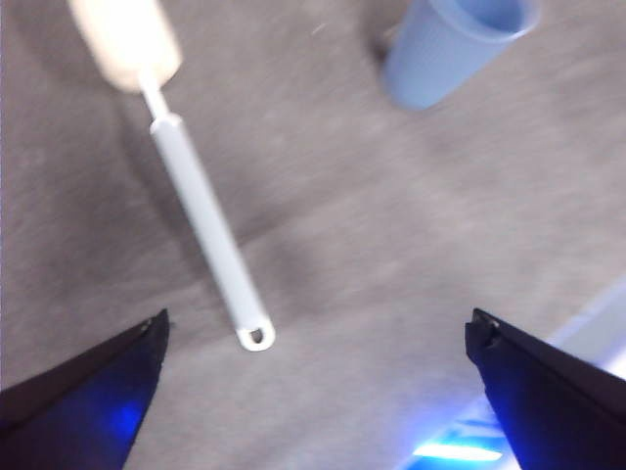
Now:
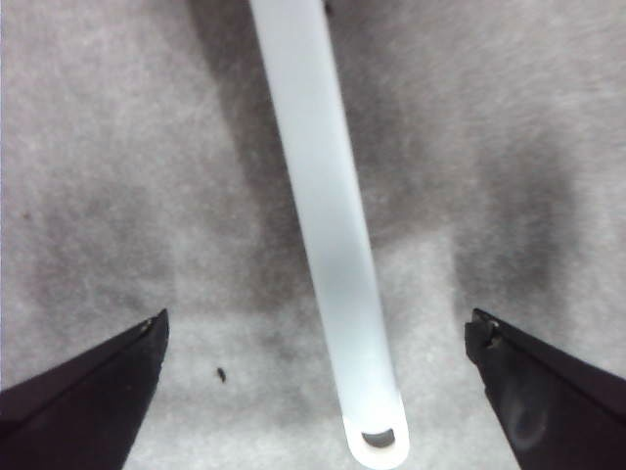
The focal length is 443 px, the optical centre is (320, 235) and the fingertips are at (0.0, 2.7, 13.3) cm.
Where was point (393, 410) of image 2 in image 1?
[260, 315]
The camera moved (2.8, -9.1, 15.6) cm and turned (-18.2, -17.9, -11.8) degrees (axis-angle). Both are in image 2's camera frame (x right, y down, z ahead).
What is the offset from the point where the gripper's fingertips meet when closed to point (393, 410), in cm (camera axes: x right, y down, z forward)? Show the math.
Same point in image 1: (260, 315)
Lens distortion: small
With the camera's turn undone = (260, 315) rotated by (18.2, 17.9, 11.8) degrees = (399, 173)
Shift in y = 173 - 410 = -237 px
Pixels from centre = 173 - 235 = -62 px
Depth = (focal length * move down - pixels from centre * move ahead) / shift = (443 * (-9.1) - (-62) * 15.6) / (-237) = (-4031.3 - (-967.2)) / (-237) = -3064.1 / (-237) = 12.9 cm
Right of the camera = (x - centre x) * depth / focal length = (393 - 320) * 12.9 / 443 = 2.1 cm
Down from the camera = (y - centre y) * depth / focal length = (410 - 235) * 12.9 / 443 = 5.1 cm
Offset = (right, down, depth) - fingertips = (2.1, 5.1, 12.9) - (0.0, 2.7, 13.3) = (2.1, 2.4, -0.4) cm
If I closed now, would that point be between the fingertips? no
